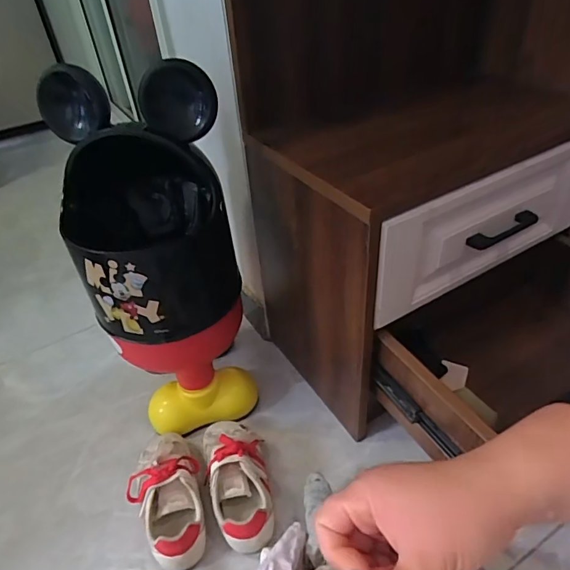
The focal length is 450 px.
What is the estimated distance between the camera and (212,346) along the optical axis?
0.723 metres

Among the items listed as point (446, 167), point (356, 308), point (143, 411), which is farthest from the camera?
point (143, 411)

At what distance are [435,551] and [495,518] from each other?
0.129 ft

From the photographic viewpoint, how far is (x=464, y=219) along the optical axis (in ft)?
1.891

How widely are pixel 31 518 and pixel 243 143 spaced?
671 millimetres

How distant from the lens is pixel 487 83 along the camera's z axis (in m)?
0.740

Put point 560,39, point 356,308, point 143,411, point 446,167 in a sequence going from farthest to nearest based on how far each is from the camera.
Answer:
1. point 143,411
2. point 560,39
3. point 356,308
4. point 446,167

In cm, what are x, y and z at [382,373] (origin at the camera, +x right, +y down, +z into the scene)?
(13.7, 12.5, 63.7)

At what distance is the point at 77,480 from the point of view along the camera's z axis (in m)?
0.736

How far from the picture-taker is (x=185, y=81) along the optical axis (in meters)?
0.540

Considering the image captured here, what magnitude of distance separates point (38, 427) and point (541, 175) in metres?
0.940

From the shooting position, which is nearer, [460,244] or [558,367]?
[460,244]

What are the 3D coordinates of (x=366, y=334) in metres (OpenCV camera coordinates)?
(0.109, 0.066, 0.598)

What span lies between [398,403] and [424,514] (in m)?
0.377

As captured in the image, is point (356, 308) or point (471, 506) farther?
point (356, 308)

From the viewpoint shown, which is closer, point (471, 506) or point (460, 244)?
point (471, 506)

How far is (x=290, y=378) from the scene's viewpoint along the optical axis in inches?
34.83

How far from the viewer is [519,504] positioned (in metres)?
0.252

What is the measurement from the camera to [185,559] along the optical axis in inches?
23.79

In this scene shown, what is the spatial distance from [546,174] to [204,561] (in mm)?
719

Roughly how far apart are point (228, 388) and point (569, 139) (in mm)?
646

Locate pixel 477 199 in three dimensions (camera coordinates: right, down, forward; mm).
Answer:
(241, -106, 566)

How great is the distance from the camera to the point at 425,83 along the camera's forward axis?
0.811 metres
